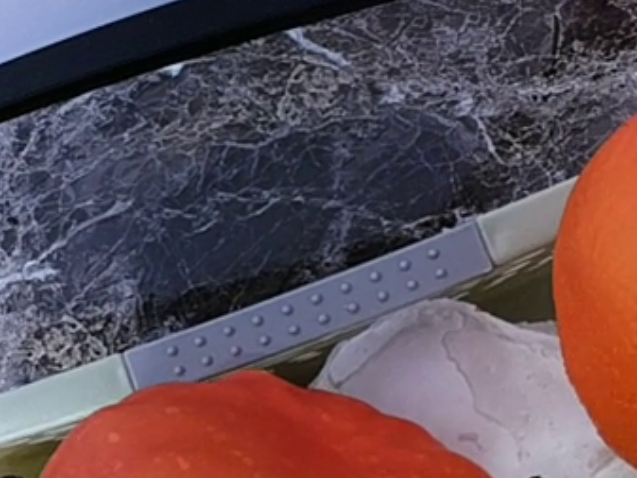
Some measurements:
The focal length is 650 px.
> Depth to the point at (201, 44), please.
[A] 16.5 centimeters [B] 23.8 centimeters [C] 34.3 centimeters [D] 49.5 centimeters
[B]
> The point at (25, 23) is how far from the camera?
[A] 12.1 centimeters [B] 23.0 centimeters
[B]
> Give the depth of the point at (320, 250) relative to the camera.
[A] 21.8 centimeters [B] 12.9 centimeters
[A]
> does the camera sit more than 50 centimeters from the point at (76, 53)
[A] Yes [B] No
[B]
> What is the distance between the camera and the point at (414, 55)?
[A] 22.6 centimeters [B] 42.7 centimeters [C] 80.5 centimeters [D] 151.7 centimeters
[A]
